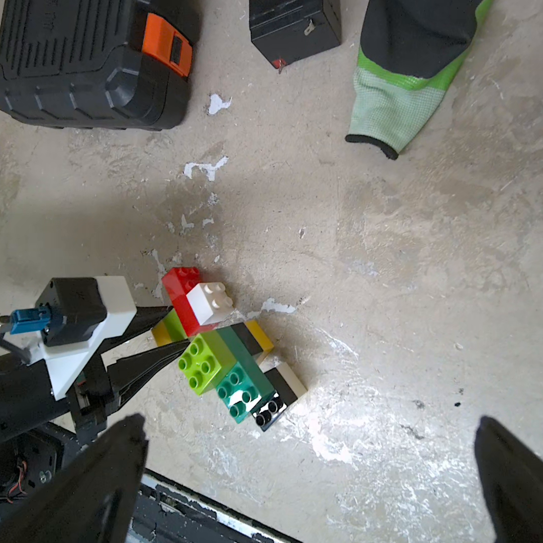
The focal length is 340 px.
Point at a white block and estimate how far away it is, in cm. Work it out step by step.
Location: (212, 305)
Edges: (192, 310), (226, 294)
Size in pixels = sqrt((226 - 192)^2 + (310 - 294)^2) = 38 px
Real size: about 3.4 cm
Depth = focal length * real size / size in pixels = 340 * 3.4 / 38 = 30.4 cm
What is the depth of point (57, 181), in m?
0.485
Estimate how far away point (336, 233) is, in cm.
30.1
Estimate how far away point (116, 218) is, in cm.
42.7
